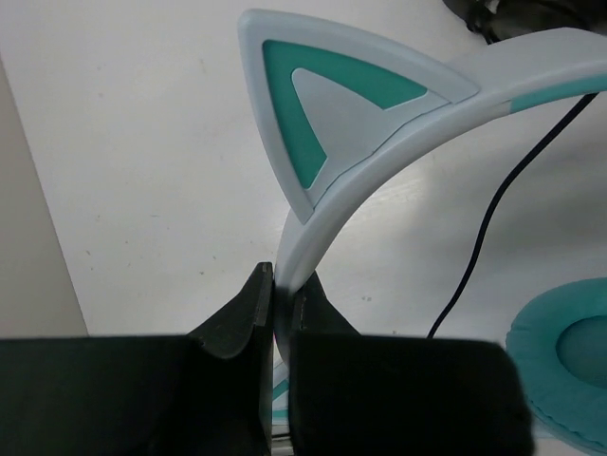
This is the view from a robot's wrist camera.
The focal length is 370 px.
(1) How far off is pixel (464, 181) from whoever took this picture?
(a) 31.4 cm
(b) 15.2 cm
Solution: a
(2) How far off is pixel (466, 101) from whoever took this picture?
(a) 0.8 cm
(b) 8.1 cm
(c) 3.7 cm
(d) 1.7 cm
Solution: b
(3) How far off is pixel (163, 294) from whoever took this picture?
(a) 44.7 cm
(b) 26.8 cm
Solution: a
(4) How far off is pixel (557, 368) from whoever took this picture?
(a) 15.8 cm
(b) 27.9 cm
Solution: a
(5) How far off is pixel (300, 231) from whoever took this picture?
(a) 5.2 cm
(b) 10.6 cm
Solution: b
